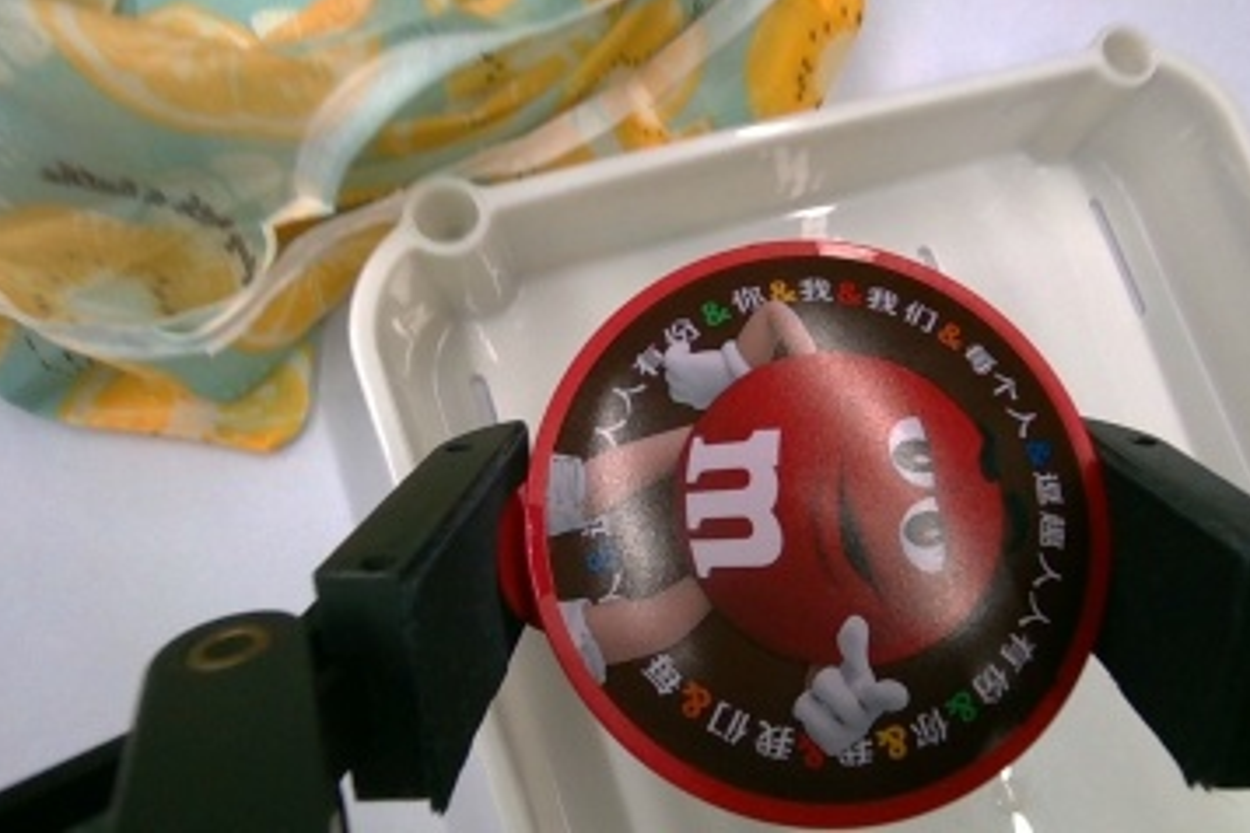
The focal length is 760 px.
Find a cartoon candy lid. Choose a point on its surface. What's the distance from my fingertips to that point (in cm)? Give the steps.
Where the fingertips would meet: pixel (787, 457), depth ≈ 11.2 cm
Cartoon candy lid: pixel (817, 554), depth ≈ 8.2 cm
Ahead = object depth - fingertip depth = 8.2 - 11.2 = -3.0 cm
Right of the fingertips ≈ 0.1 cm
Down from the fingertips ≈ 0.9 cm
Straight-line distance = sqrt(ahead^2 + right^2 + down^2) = sqrt((-3.0)^2 + 0.1^2 + 0.9^2) = 3.1 cm
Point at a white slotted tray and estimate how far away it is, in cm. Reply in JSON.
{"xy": [1066, 176], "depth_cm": 21.7}
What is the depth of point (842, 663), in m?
0.08
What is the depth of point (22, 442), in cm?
16.3
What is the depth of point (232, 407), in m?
0.17
